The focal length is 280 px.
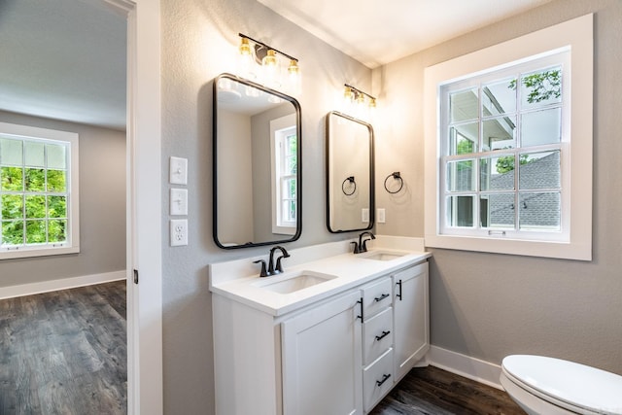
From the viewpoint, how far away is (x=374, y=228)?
8.30 ft

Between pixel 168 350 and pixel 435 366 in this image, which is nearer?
pixel 168 350

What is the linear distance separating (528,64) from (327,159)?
145cm

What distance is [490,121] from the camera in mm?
2021

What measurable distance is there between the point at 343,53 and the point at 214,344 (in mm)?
2214

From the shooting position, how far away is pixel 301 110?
1919 millimetres

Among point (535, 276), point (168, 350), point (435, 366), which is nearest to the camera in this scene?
point (168, 350)

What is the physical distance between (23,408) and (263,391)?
5.62 ft

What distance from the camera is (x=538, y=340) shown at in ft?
5.85

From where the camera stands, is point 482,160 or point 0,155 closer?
point 482,160

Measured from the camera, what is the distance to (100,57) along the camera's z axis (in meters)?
2.38

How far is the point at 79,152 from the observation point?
431 cm

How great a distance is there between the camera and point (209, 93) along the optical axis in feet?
4.77

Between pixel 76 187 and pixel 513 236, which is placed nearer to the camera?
pixel 513 236

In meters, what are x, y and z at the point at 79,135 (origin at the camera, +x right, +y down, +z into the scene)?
(-3.52, -1.09, 4.31)

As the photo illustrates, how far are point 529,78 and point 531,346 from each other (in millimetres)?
1750

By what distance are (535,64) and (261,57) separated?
5.74 ft

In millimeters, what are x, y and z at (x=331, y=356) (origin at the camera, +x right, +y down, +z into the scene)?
(98, 695, 1325)

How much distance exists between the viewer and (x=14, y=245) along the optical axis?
12.7ft

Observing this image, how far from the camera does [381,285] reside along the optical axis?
5.43 ft

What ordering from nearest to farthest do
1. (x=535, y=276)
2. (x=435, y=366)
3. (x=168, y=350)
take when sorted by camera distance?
(x=168, y=350), (x=535, y=276), (x=435, y=366)

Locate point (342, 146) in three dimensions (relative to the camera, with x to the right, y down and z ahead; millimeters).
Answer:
(247, -479, 2217)

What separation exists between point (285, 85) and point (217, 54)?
1.48ft
